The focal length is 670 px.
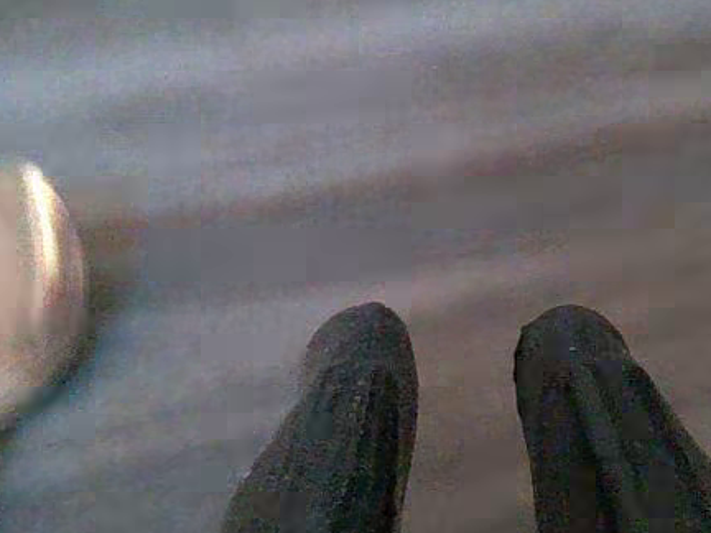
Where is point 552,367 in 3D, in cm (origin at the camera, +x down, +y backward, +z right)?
(1.2, -7.9, 2.4)

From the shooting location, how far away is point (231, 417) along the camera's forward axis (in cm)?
12.2

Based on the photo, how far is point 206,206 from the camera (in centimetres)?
17.2

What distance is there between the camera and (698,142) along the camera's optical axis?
0.175 meters

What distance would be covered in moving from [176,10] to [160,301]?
179mm

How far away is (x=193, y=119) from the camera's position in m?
0.207

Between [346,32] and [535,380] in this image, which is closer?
[535,380]

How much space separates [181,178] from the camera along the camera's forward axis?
7.18 inches

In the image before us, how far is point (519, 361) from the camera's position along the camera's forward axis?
0.313 ft

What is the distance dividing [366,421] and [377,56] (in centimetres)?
18.4

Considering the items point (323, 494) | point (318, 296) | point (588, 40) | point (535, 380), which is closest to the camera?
point (323, 494)

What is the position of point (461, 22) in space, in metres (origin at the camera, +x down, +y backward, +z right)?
(-0.090, -0.250, 0.040)

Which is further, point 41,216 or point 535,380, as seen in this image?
point 41,216

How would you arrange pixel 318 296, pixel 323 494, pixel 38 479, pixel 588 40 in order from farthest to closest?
pixel 588 40
pixel 318 296
pixel 38 479
pixel 323 494

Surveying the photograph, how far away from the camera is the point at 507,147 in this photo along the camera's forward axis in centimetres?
18.1

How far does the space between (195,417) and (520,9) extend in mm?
204

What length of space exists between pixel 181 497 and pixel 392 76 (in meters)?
0.153

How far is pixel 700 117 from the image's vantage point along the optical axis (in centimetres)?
18.5

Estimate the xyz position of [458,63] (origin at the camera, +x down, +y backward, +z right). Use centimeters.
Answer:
(-6.7, -22.4, 3.4)

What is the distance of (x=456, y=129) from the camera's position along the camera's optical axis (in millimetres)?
191

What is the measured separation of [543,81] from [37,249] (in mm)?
151

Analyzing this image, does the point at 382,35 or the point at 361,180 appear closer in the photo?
the point at 361,180

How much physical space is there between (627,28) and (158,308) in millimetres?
189
